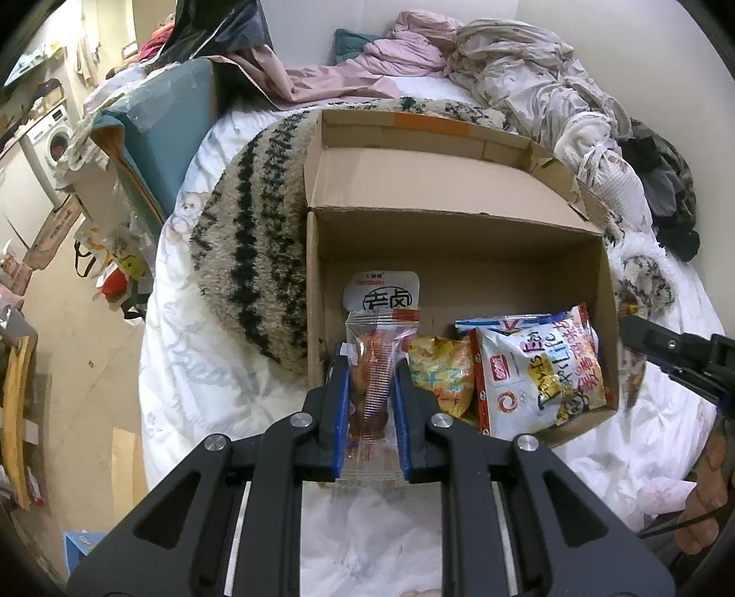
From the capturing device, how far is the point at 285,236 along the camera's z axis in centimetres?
23.3

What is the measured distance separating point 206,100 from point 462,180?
0.665 m

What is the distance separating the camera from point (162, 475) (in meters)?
0.185

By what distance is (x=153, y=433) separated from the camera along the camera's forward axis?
0.692 feet

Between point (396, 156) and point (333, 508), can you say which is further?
point (396, 156)

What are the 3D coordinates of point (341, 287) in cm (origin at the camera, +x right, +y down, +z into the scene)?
(-2.6, -0.7, 26.9)

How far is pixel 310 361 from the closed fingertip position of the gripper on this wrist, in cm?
4.4

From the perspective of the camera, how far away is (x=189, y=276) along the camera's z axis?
315 millimetres

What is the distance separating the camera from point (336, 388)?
9.5 cm

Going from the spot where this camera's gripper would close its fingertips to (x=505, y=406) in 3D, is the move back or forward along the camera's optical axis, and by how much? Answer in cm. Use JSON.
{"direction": "forward", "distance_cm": 5.4}

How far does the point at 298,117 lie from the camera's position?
30.7 centimetres

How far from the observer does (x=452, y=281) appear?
28.6 centimetres

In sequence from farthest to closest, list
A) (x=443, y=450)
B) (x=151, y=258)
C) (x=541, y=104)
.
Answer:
(x=541, y=104)
(x=151, y=258)
(x=443, y=450)

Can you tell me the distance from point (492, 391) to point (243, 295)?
21.9cm

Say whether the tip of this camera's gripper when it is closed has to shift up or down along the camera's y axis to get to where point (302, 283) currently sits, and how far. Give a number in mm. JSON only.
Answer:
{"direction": "up", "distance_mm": 44}

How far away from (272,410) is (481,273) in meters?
0.256

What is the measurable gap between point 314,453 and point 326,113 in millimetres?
327

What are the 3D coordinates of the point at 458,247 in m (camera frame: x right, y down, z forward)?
(0.083, -0.044, 0.253)

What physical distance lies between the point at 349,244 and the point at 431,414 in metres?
0.176

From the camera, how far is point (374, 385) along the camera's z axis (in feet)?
0.383

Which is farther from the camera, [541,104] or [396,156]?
[541,104]

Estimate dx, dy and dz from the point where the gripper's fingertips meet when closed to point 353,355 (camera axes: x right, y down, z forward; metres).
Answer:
(-0.007, -0.008, -0.006)

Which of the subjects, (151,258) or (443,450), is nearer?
(443,450)

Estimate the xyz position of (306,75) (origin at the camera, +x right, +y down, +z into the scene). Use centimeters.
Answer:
(-24.9, -86.6, 85.0)

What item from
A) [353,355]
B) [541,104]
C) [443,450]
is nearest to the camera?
[443,450]

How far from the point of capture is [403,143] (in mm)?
306

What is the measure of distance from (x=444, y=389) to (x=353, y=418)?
12.1 centimetres
